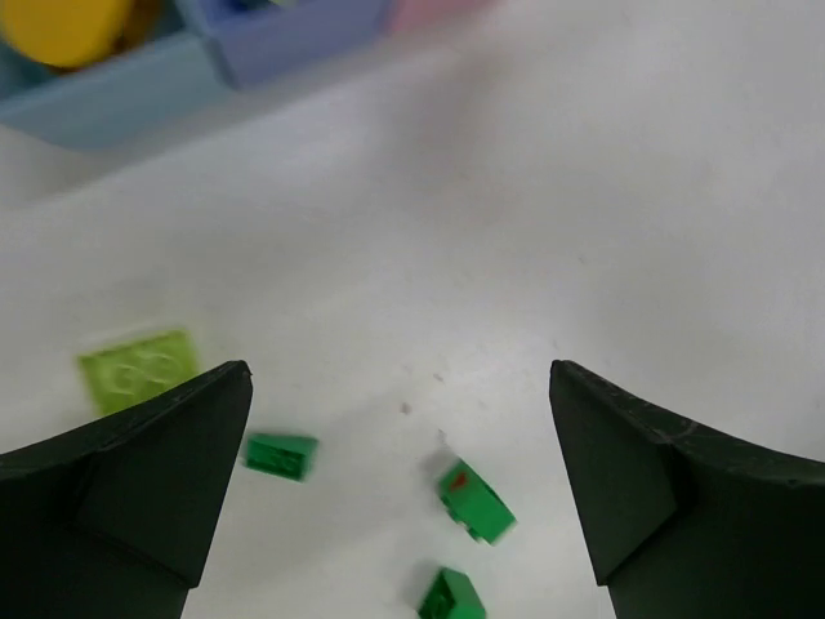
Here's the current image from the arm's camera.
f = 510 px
**Pulling a string tight with the dark green lego seen at x=471, y=502 as the anchor and the green brick seen at x=124, y=374 as the far end, which way does it stretch in the image, left or right?**
Left

**If the camera pans steadily, which direction, left or right, makes the green brick seen at x=124, y=374 drop out of view soonest?**
Right

**If you spun the picture half a turn, which of the green brick seen at x=124, y=374 or the dark green lego seen at x=471, y=502 would sit higher in the frame?**
The dark green lego

